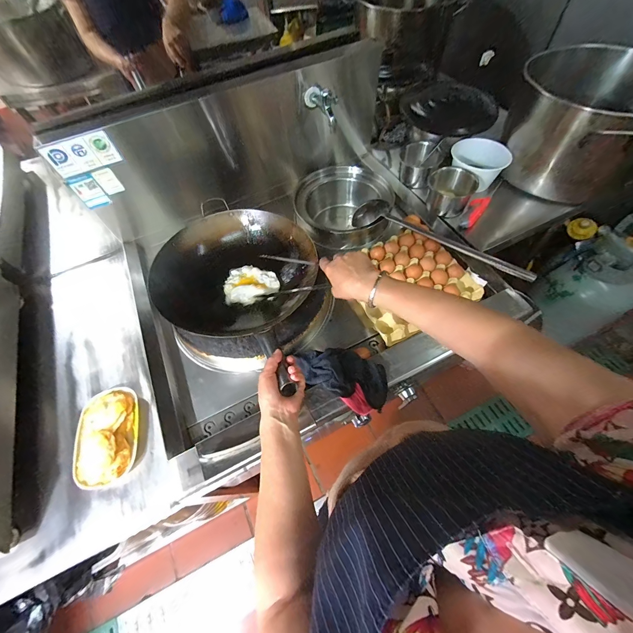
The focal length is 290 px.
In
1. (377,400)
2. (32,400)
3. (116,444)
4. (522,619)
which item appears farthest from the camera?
(32,400)

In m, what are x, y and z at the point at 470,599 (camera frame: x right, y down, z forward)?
(0.089, 0.163, 0.169)

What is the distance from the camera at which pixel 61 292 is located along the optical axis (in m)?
1.023

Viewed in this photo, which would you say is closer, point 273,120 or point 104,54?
point 273,120

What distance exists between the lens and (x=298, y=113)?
1074mm

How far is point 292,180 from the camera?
1.133 metres

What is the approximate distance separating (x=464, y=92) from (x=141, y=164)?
1232 millimetres

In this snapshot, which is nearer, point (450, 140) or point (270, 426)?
point (270, 426)

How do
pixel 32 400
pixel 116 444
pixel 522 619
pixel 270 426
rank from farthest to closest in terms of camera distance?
pixel 32 400 → pixel 116 444 → pixel 270 426 → pixel 522 619

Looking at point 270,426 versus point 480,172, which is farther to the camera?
point 480,172

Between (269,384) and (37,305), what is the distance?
0.991 m

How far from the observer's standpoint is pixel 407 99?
1.054 m

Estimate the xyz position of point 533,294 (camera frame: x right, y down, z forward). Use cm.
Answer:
(87.7, -9.0, 119.0)

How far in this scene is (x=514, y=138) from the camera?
86.7 centimetres

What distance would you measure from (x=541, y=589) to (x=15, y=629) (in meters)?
1.222

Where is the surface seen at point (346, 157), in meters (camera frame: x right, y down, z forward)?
(0.128, -0.674, 1.248)

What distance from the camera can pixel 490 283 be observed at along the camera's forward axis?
74.9 centimetres

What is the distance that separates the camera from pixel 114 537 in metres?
0.666

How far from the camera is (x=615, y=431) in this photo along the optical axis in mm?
206

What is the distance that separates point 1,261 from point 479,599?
1.380 metres

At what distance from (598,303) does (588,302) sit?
29 mm

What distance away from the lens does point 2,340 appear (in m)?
0.793

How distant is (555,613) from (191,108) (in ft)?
4.521
